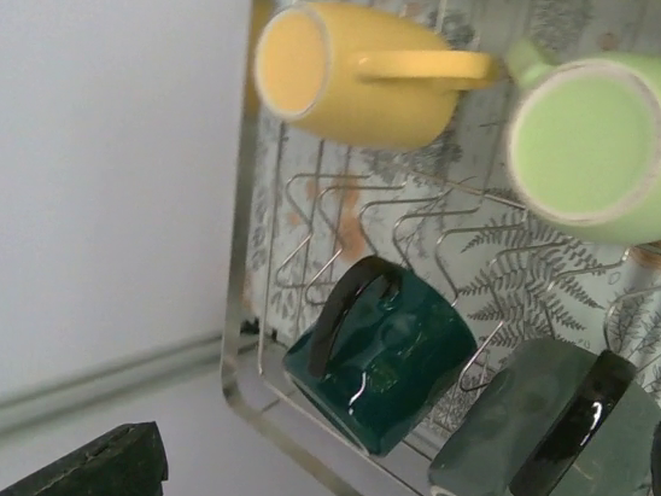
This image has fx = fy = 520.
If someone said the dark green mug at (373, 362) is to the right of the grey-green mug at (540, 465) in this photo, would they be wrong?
yes
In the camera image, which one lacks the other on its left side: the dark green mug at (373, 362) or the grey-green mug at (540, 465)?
the dark green mug
